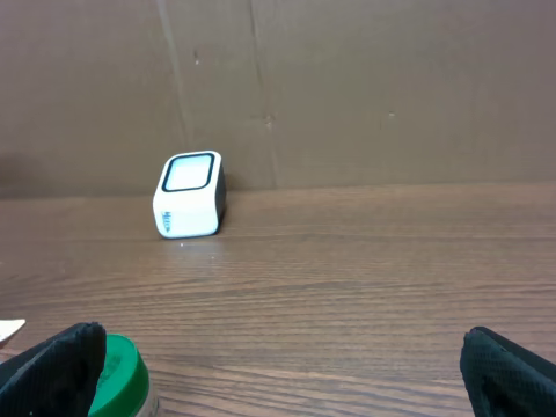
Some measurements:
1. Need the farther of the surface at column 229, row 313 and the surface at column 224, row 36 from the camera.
Farther: the surface at column 224, row 36
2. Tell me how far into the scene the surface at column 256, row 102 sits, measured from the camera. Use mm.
It's roughly 600 mm from the lens.
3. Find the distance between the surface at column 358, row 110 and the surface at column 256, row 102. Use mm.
They're about 161 mm apart.
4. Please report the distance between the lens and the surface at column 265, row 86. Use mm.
I'd say 585 mm.
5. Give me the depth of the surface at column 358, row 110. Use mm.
Maybe 570 mm.
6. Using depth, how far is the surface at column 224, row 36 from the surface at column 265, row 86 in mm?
That's roughly 95 mm.
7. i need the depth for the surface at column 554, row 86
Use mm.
About 497 mm.
